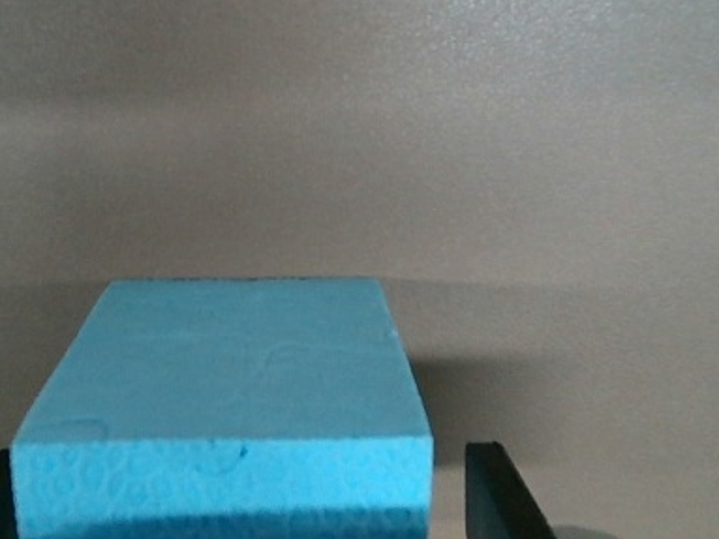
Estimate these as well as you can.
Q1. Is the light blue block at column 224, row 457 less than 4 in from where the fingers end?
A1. yes

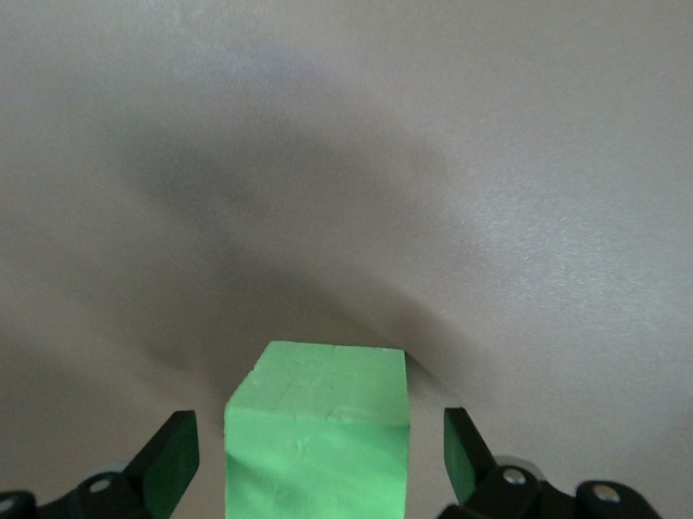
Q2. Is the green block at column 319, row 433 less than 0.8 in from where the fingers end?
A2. no

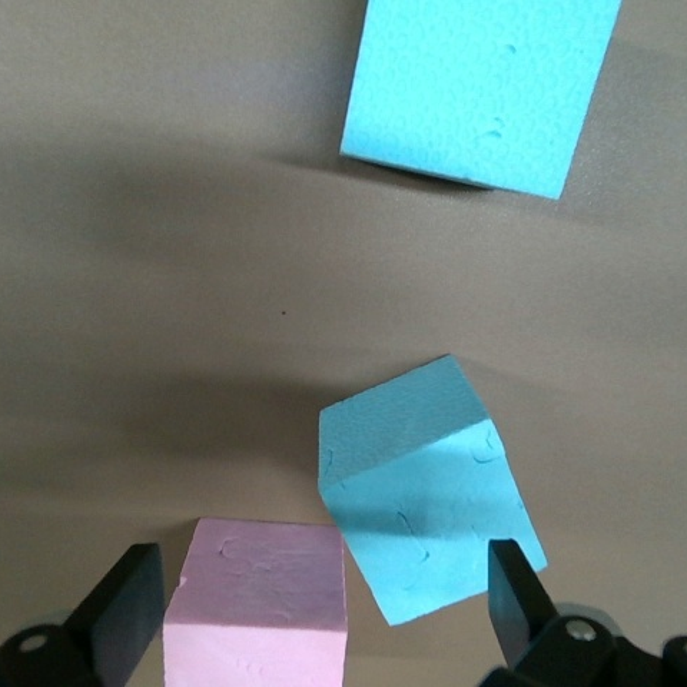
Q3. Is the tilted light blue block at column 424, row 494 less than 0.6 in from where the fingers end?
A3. no

